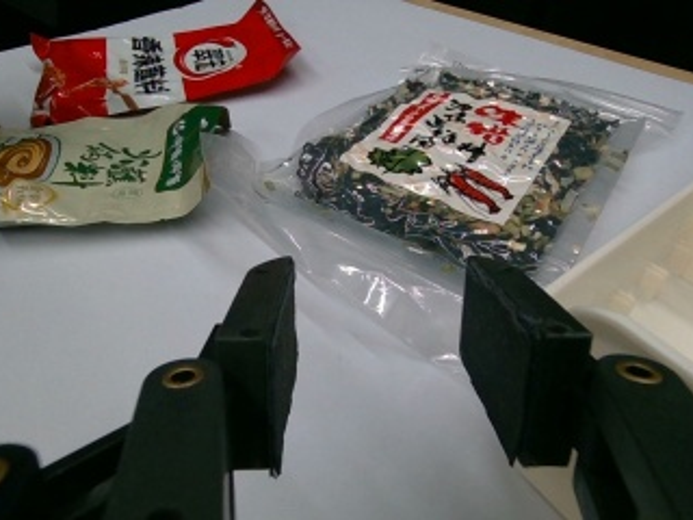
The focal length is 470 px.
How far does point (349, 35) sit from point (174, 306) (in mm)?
347

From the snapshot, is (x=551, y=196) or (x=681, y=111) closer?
(x=551, y=196)

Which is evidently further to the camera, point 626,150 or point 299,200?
point 626,150

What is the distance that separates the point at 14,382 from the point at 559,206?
266mm

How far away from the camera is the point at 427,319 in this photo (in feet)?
0.69

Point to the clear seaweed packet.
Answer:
(455, 163)

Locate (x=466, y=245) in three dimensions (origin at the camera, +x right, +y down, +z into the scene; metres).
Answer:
(0.057, -0.007, 0.224)

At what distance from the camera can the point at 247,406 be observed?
0.236 ft

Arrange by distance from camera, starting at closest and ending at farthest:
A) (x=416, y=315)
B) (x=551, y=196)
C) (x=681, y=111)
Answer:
(x=416, y=315), (x=551, y=196), (x=681, y=111)

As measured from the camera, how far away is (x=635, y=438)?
0.183 feet

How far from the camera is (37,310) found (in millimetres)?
220

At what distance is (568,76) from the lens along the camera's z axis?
0.38 meters

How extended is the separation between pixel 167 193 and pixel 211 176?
0.102 feet

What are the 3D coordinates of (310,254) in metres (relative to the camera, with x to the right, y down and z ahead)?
(-0.018, -0.003, 0.240)

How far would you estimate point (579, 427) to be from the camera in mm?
73

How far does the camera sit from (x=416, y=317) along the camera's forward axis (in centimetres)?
21.1

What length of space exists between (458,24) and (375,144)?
268 millimetres

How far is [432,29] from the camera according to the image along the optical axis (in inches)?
18.24
